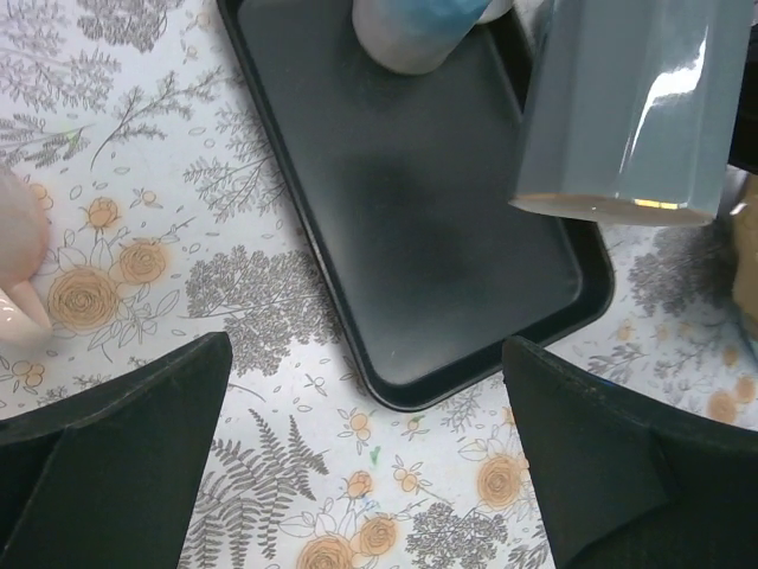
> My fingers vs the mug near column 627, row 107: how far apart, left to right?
right: 3.8 inches
